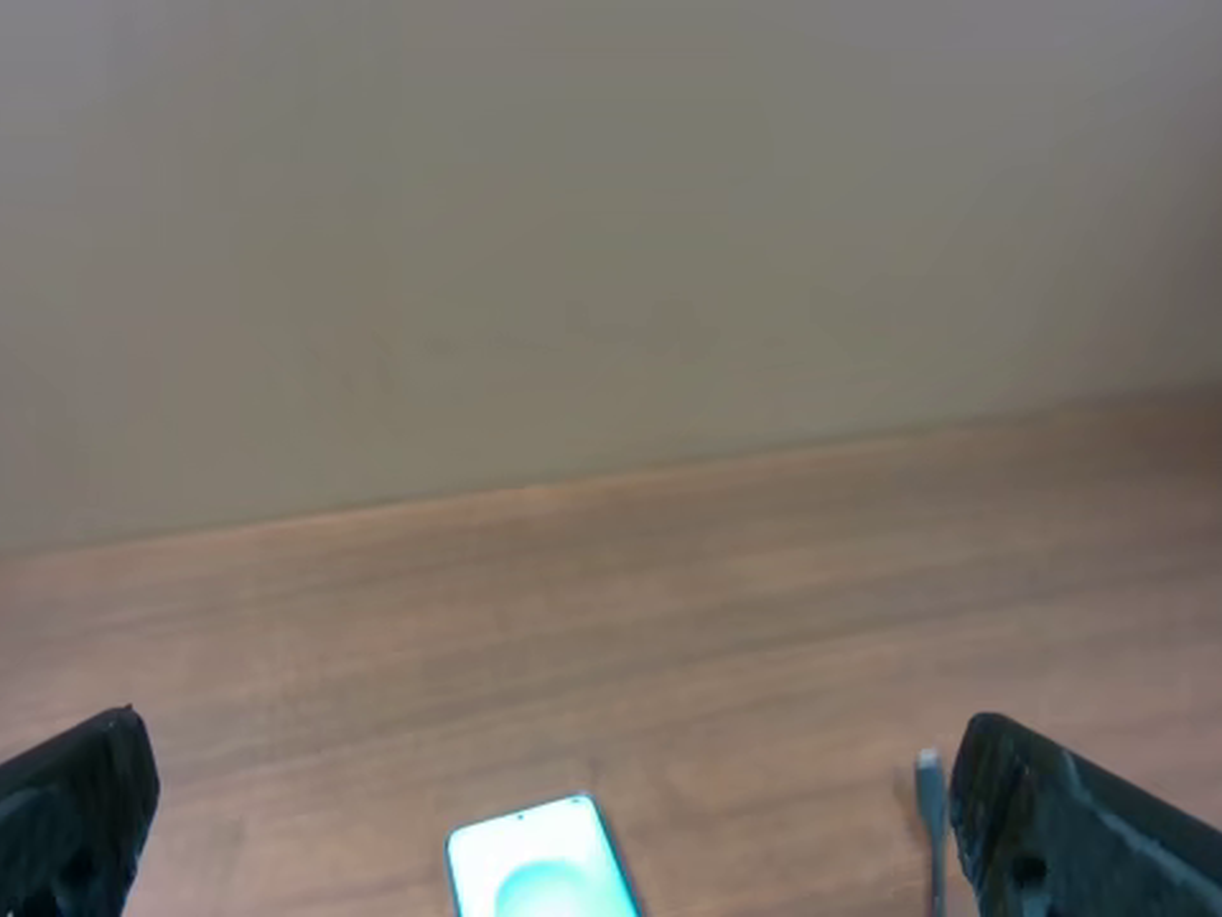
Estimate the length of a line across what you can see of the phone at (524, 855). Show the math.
Physical size: about 7.1 cm
Edges: (449, 855), (614, 855)
Apparent size = 614 - 449 = 165 px
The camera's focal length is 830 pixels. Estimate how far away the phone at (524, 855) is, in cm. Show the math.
Distance from the camera = focal length * physical size / apparent size = 830 * 7.1 / 165 = 35.7 cm
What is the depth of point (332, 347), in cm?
57.5
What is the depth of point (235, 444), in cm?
59.2
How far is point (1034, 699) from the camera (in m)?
0.429
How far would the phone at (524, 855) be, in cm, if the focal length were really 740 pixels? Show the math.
Distance from the camera = focal length * physical size / apparent size = 740 * 7.1 / 165 = 31.8 cm
